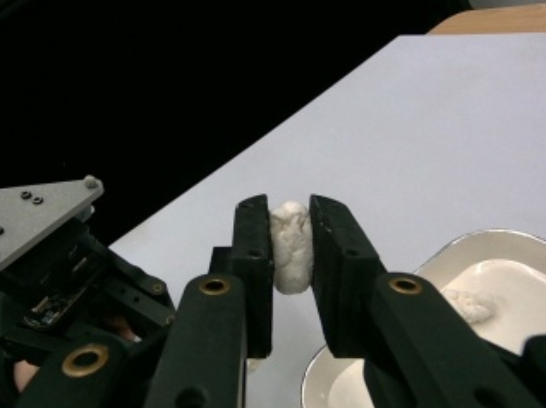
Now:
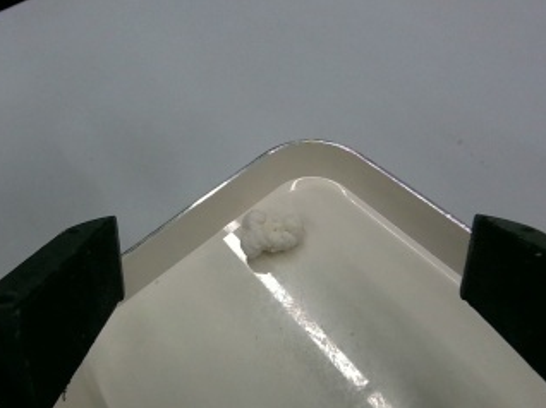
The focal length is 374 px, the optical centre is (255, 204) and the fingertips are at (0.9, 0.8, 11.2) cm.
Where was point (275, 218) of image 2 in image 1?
[466, 295]
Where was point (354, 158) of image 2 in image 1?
[532, 241]
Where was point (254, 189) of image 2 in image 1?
[444, 273]
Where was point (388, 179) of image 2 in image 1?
out of view
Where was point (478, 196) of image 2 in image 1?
out of view
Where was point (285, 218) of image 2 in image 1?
[476, 294]
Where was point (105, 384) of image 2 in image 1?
out of view
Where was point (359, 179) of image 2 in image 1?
[540, 258]
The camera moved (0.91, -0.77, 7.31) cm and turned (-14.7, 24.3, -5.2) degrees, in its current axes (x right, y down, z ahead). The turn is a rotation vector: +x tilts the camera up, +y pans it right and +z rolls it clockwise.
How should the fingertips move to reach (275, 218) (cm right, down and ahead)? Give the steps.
In image 1: (466, 295)
Lens distortion: small
Corrected for the turn = (466, 295) rotated by (14.7, -24.3, 5.2) degrees = (282, 200)
Shift in y = 200 - 218 = -18 px
Pixels from centre = 200 - 204 = -4 px
Depth = (focal length * move down - pixels from centre * move ahead) / shift = (374 * (-0.77) - (-4) * 7.31) / (-18) = (-287.98 - (-29.24)) / (-18) = -258.74 / (-18) = 14.4 cm
Right of the camera = (x - centre x) * depth / focal length = (275 - 255) * 14.4 / 374 = 0.8 cm
Down from the camera = (y - centre y) * depth / focal length = (218 - 204) * 14.4 / 374 = 0.5 cm
From the fingertips = (right, down, depth) - fingertips = (0.8, 0.5, 14.4) - (0.9, 0.8, 11.2) = (-0.1, -0.3, 3.2) cm
Between the fingers? no
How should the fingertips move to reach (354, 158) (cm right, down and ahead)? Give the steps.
In image 1: (532, 241)
Lens distortion: small, but the point shifts too little to triangulate reliably
Depth ≈ 15.8 cm
Right of the camera = (x - centre x) * depth / focal length = (354 - 255) * 15.8 / 374 = 4.2 cm
Down from the camera = (y - centre y) * depth / focal length = (158 - 204) * 15.8 / 374 = -1.9 cm
From the fingertips = (right, down, depth) - fingertips = (4.2, -1.9, 15.8) - (0.9, 0.8, 11.2) = (3.3, -2.7, 4.6) cm
Between the fingers? no
